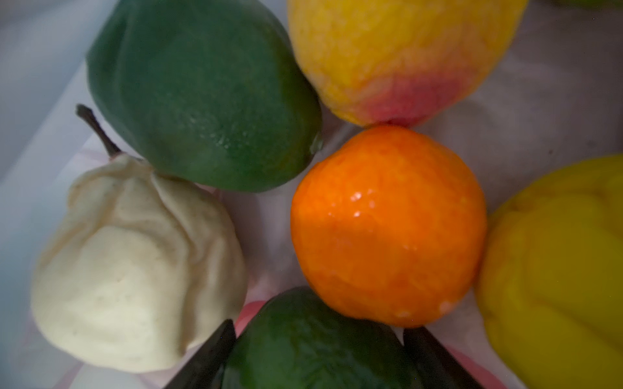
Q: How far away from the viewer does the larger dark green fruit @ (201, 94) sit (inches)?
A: 2.4 in.
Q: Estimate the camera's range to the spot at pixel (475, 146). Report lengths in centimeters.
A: 8.6 cm.
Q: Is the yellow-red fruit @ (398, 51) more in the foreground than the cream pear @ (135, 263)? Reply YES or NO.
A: YES.
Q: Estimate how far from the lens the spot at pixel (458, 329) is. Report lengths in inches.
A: 3.7 in.
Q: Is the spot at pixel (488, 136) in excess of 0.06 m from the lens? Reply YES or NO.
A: YES.
